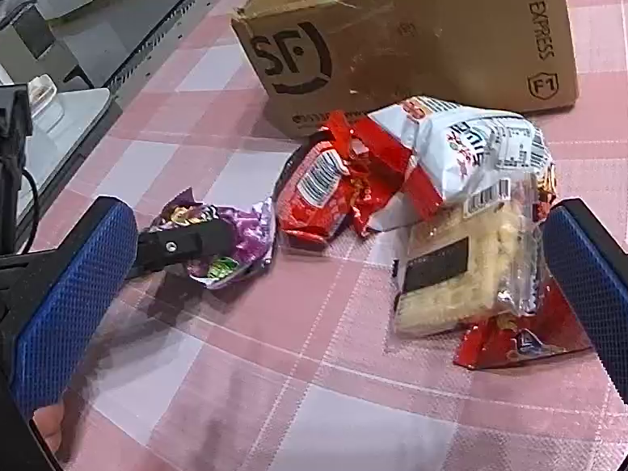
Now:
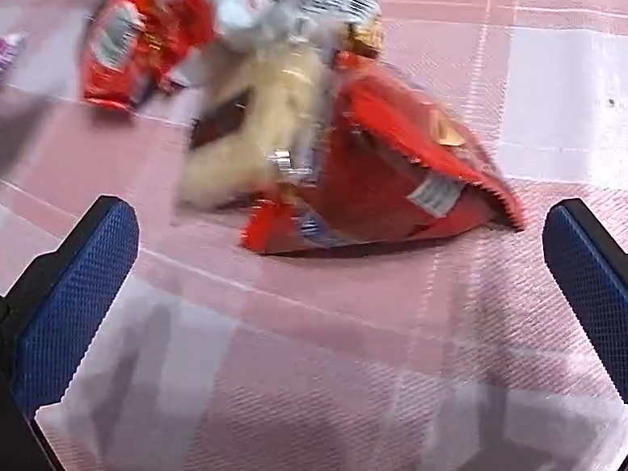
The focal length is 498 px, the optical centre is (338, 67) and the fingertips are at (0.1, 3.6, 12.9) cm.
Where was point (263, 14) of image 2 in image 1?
[470, 177]
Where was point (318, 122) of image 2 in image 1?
[529, 264]
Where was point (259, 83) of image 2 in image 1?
[473, 236]
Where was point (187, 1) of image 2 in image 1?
[382, 158]
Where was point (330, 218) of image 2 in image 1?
[544, 337]
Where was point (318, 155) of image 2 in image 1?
[539, 292]
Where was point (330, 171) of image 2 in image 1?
[551, 304]
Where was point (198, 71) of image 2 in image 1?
[393, 217]
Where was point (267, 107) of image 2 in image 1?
[485, 256]
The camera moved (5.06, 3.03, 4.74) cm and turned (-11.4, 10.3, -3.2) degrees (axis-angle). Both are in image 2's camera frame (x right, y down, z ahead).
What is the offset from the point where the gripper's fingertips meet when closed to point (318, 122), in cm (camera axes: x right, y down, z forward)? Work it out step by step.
Same point in image 1: (529, 264)
Lens distortion: too large to triangulate
Estimated depth ≈ 17.1 cm
Right of the camera = (x - centre x) * depth / focal length = (318 - 338) * 17.1 / 498 = -0.7 cm
Down from the camera = (y - centre y) * depth / focal length = (122 - 67) * 17.1 / 498 = 1.9 cm
Offset = (right, down, depth) - fingertips = (-0.7, 1.9, 17.1) - (0.1, 3.6, 12.9) = (-0.8, -1.7, 4.2) cm
If I closed now, would that point be between the fingertips? no
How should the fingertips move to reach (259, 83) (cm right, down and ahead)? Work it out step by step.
Same point in image 1: (473, 236)
Lens distortion: too large to triangulate
Estimated depth ≈ 19.4 cm
Right of the camera = (x - centre x) * depth / focal length = (259 - 338) * 19.4 / 498 = -3.1 cm
Down from the camera = (y - centre y) * depth / focal length = (83 - 67) * 19.4 / 498 = 0.6 cm
Offset = (right, down, depth) - fingertips = (-3.1, 0.6, 19.4) - (0.1, 3.6, 12.9) = (-3.2, -3.0, 6.5) cm
If I closed now, would that point be between the fingertips? no
